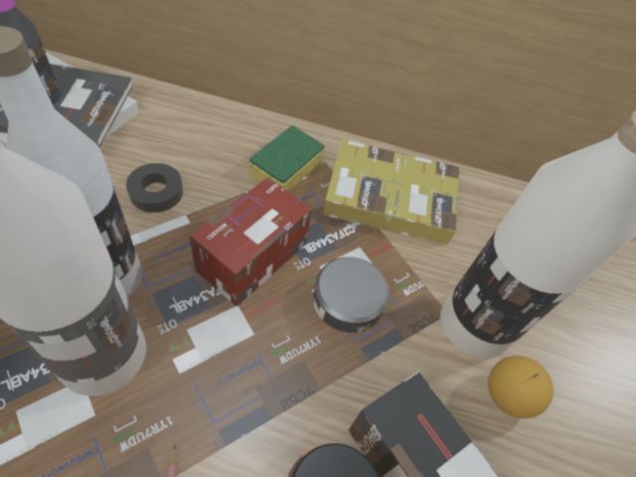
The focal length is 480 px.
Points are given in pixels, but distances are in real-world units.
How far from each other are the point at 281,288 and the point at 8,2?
0.448 m

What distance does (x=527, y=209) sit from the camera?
1.303 feet

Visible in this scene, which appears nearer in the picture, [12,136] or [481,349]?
[12,136]

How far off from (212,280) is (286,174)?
6.87 inches

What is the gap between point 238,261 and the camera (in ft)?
1.649

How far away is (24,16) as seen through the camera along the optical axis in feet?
1.879

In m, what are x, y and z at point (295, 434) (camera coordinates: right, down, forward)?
(-0.022, 0.195, 0.482)

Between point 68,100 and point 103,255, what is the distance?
40.2cm

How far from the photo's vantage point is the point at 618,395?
0.548 m

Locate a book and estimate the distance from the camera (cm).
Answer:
(394, 192), 64.2 cm

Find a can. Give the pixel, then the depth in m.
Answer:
(350,294), 0.540 m

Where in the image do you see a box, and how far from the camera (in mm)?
(250, 239), 520 mm

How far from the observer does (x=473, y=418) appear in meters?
0.513

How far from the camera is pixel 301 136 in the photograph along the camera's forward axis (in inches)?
26.73

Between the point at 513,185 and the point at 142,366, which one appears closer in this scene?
the point at 142,366

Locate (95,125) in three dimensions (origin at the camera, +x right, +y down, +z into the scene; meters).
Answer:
(-0.294, -0.149, 0.641)

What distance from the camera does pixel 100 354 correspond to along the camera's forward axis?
417 mm

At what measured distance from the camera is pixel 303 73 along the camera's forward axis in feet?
3.234

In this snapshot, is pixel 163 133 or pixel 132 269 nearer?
pixel 132 269

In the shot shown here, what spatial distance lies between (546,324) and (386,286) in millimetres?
210
